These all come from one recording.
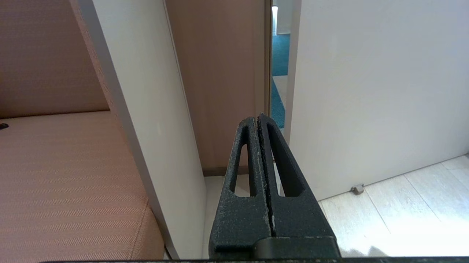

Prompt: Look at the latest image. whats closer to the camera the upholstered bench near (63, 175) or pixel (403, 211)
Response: The upholstered bench near (63, 175)

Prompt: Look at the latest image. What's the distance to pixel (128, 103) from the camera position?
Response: Around 367 mm

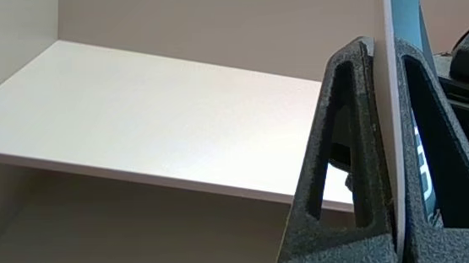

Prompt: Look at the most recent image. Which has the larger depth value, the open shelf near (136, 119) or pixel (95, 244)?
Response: Pixel (95, 244)

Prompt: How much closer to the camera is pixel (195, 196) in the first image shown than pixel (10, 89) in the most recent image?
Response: 297 mm

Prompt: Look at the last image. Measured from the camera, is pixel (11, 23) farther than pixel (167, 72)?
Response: Nope

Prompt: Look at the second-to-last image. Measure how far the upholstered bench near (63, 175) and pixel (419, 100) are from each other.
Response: Around 972 mm

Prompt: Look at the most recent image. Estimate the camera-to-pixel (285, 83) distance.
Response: Around 1318 mm

